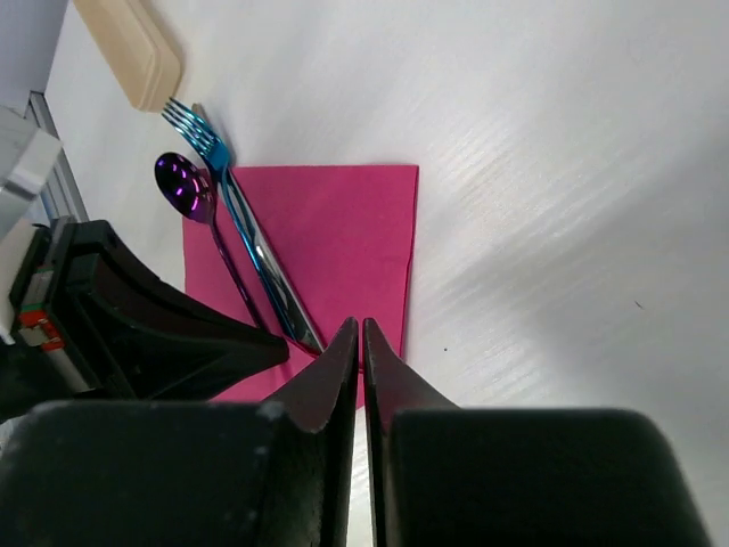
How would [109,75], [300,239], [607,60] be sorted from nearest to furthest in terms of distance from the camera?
1. [607,60]
2. [300,239]
3. [109,75]

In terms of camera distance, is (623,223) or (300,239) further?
(300,239)

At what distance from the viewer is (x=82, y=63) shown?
0.424m

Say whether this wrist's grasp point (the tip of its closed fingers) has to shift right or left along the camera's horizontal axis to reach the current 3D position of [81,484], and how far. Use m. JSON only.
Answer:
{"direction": "left", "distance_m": 0.017}

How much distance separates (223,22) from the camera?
0.279 metres

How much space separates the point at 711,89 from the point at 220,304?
0.281 m

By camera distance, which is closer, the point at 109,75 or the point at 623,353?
the point at 623,353

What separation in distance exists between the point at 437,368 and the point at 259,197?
0.149m

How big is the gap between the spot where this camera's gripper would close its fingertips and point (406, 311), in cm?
6.5

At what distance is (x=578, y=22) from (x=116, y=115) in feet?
1.238

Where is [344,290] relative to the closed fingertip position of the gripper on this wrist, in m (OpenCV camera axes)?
(-0.008, -0.009, 0.084)

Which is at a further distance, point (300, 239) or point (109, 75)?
point (109, 75)

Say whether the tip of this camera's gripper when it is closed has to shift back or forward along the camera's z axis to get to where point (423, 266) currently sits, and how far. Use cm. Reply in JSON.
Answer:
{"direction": "forward", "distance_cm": 5.3}

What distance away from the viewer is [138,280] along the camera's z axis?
204 mm

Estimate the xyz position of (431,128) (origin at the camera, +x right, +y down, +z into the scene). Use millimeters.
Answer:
(28, -63, 194)

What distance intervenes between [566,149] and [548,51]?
1.43 inches

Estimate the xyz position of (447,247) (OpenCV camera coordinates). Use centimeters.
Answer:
(3.5, -1.1, 19.4)

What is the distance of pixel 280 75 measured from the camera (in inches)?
9.87

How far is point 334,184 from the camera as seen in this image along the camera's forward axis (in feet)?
0.758

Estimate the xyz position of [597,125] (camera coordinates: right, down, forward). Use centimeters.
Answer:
(8.0, -5.1, 15.3)

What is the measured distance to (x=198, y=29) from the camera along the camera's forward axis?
29.8 cm

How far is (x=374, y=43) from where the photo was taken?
208mm

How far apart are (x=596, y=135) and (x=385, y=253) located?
10.1 centimetres

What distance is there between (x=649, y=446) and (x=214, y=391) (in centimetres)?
24.2

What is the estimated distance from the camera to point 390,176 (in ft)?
0.681

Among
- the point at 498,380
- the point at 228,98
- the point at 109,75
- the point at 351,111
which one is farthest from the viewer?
the point at 109,75

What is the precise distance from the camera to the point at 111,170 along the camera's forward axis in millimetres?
404
